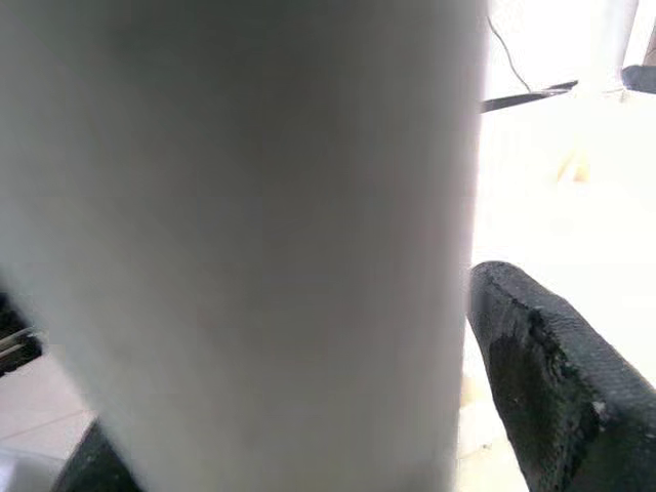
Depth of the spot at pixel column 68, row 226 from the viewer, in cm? 5
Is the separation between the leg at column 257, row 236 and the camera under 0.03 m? no
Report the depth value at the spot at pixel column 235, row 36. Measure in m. 0.04
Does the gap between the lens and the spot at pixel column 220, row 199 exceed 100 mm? no
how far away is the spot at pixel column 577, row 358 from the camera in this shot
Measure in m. 0.06
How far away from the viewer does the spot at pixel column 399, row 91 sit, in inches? 2
